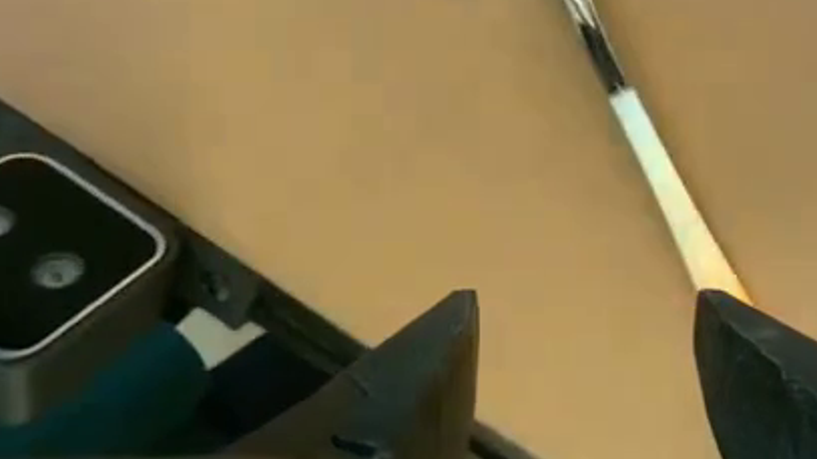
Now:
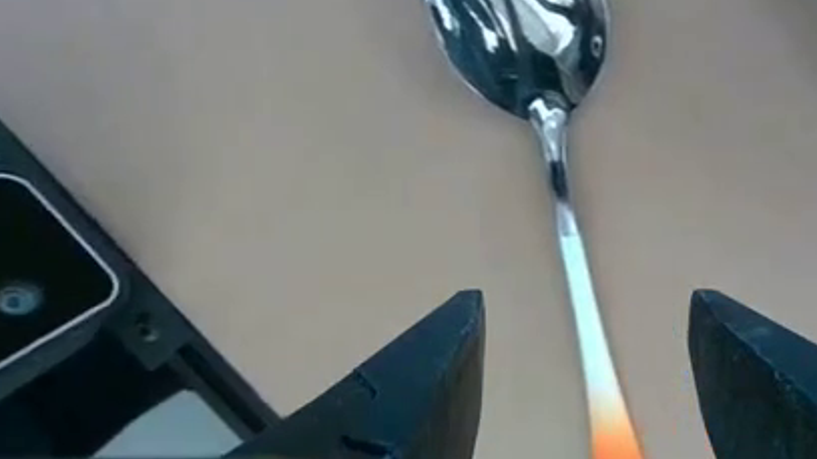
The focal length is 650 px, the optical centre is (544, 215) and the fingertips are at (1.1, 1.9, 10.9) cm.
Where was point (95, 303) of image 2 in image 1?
[140, 264]
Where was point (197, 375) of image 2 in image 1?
[279, 326]
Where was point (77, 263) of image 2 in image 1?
[117, 230]
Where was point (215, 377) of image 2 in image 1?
[295, 323]
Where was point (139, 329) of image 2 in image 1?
[207, 290]
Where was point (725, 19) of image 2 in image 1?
out of view
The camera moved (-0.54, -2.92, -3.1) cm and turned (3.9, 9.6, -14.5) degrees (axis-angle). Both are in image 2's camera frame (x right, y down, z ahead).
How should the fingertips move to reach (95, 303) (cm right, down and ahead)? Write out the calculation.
Match in image 1: (140, 264)
Lens distortion: small
Without the rotation = (140, 264) rotated by (-3.9, -9.6, 14.5) degrees = (-36, 186)
Shift in x = -36 − 95 = -131 px
Pixels from centre = -36 − 544 = -580 px
Depth = (focal length × move right − pixels from centre × move ahead) / shift = (650 × (-0.54) − (-580) × (-3.1)) / (-131) = (-351 − 1798) / (-131) = -2149 / (-131) = 16.4 cm
Right of the camera ≈ -11.5 cm
Down from the camera ≈ 2.3 cm
Offset = (right, down, depth) − fingertips = (-11.5, 2.3, 16.4) − (1.1, 1.9, 10.9) = (-12.6, 0.4, 5.5) cm
Between the fingers? no
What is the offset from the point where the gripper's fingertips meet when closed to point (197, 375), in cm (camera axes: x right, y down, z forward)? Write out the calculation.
Match in image 1: (279, 326)
Lens distortion: small
Without the rotation = (279, 326) rotated by (-3.9, -9.6, 14.5) degrees = (110, 292)
Shift in x = 110 − 197 = -87 px
Pixels from centre = 110 − 544 = -434 px
Depth = (focal length × move right − pixels from centre × move ahead) / shift = (650 × (-0.54) − (-434) × (-3.1)) / (-87) = (-351 − 1345.4) / (-87) = -1696.4 / (-87) = 19.5 cm
Right of the camera = (x − centre x) × depth / focal length = (197 − 544) × 19.5 / 650 = -10.4 cm
Down from the camera = (y − centre y) × depth / focal length = (375 − 215) × 19.5 / 650 = 4.8 cm
Offset = (right, down, depth) − fingertips = (-10.4, 4.8, 19.5) − (1.1, 1.9, 10.9) = (-11.5, 2.9, 8.6) cm
Between the fingers? no
